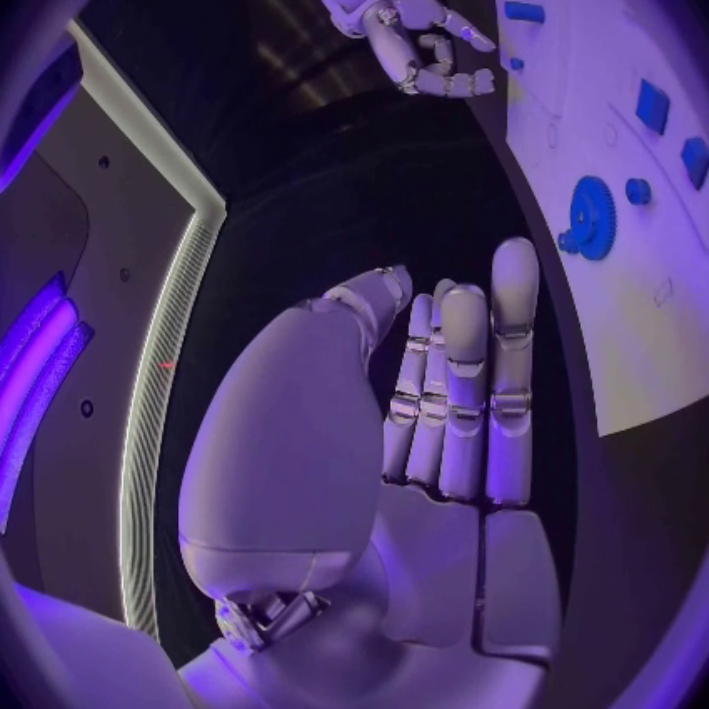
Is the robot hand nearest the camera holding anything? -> No, its fingers aren't gripping any object.
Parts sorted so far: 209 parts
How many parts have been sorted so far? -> 209 parts
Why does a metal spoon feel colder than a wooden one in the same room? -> Metal conducts heat away from your hand faster than wood does, so it feels colder at the same temperature.
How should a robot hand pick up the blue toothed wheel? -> Grip it gently by opposite sides of its rim, taking care not to snag or chip the teeth.
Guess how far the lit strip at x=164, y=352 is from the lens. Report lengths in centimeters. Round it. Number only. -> 116
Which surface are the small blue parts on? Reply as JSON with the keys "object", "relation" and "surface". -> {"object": "blue parts", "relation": "on", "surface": "white surface"}
